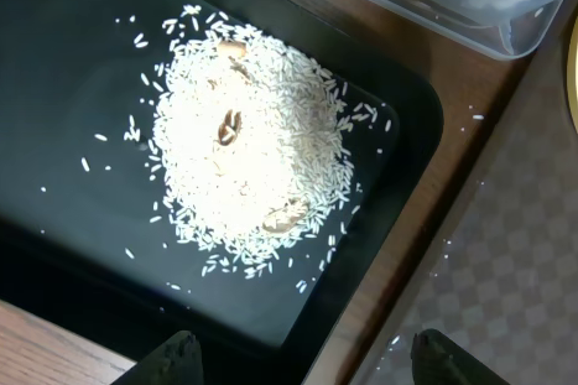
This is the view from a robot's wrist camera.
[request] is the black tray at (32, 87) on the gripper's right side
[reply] no
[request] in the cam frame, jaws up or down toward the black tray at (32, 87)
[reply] up
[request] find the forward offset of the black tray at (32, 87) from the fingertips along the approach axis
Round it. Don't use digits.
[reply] fifteen centimetres
